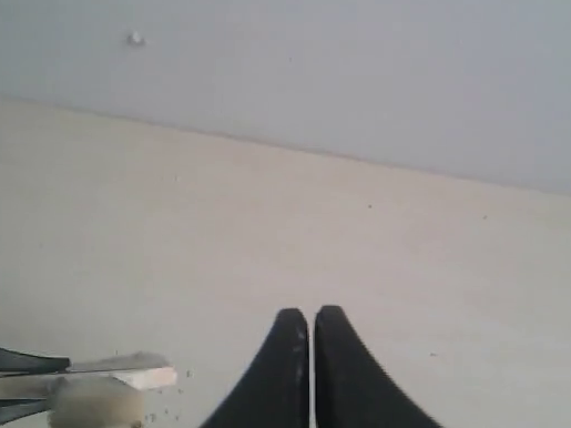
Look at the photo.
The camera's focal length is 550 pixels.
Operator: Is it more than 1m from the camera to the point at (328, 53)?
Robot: no
